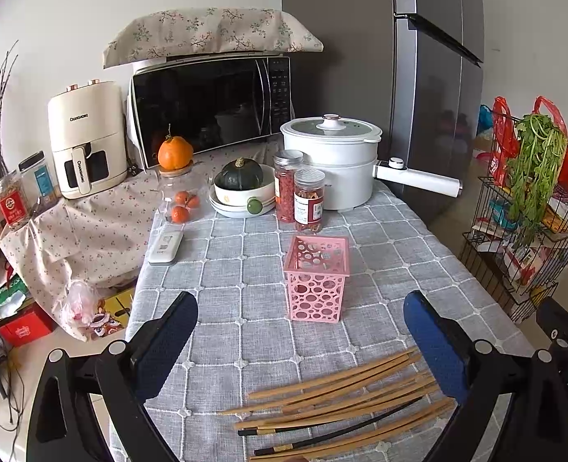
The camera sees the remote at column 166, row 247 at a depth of 467 mm.
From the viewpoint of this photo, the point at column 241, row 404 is 243 mm away.
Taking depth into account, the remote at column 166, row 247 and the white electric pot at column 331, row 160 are 373 mm apart.
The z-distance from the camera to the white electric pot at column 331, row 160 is 492 mm.
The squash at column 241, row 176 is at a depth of 545 mm.
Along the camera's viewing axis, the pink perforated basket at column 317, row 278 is 296 mm out.
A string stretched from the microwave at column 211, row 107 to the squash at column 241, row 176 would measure 227 mm.
